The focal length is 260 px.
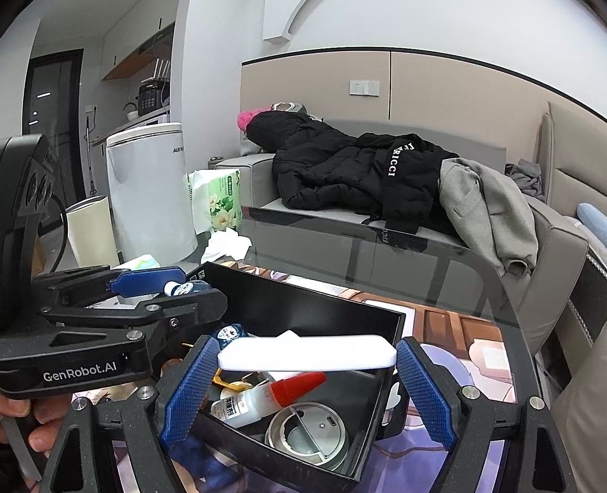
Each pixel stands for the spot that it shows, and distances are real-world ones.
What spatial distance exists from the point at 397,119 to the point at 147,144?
1.320 meters

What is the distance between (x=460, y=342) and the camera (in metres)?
0.224

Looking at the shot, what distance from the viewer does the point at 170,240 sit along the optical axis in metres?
0.374

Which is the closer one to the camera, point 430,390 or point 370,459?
point 430,390

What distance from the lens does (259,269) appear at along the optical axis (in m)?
0.363

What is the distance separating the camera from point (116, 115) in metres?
2.047

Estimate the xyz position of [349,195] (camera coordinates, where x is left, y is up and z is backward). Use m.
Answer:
(-0.148, 0.166, -0.819)

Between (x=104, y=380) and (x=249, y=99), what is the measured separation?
189.3 cm

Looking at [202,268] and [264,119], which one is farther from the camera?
[264,119]

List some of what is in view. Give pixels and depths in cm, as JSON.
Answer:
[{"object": "flat white case", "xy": [306, 354], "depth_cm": 10.6}, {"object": "round grey lid", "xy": [311, 433], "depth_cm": 13.2}, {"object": "red cap", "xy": [298, 387], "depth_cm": 14.9}]

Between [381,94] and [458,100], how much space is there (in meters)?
0.433

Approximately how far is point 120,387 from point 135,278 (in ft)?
0.368

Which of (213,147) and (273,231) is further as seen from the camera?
(213,147)

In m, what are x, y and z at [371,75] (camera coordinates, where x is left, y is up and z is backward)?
(-0.377, 0.988, -1.192)

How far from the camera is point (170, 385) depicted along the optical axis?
2.64 inches

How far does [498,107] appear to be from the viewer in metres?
0.910

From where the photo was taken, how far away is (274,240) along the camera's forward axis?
1.526 ft

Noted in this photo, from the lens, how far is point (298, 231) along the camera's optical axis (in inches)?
20.17
